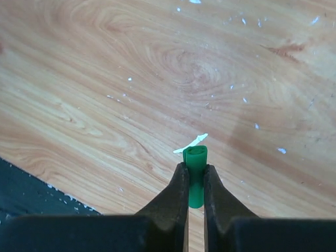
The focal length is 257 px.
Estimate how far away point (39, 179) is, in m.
0.268
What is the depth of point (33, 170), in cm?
26.7
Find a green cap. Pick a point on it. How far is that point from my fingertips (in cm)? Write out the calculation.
Where the fingertips would meet: pixel (188, 170), depth ≈ 14.9 cm
Green cap: pixel (196, 154), depth ≈ 13.2 cm
Forward = object depth - fingertip depth = 13.2 - 14.9 = -1.7 cm
Right of the fingertips ≈ 0.4 cm
Down from the fingertips ≈ -1.0 cm
Distance = √(forward² + right² + down²) = √((-1.7)² + 0.4² + (-1.0)²) = 2.0 cm
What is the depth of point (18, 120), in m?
0.256
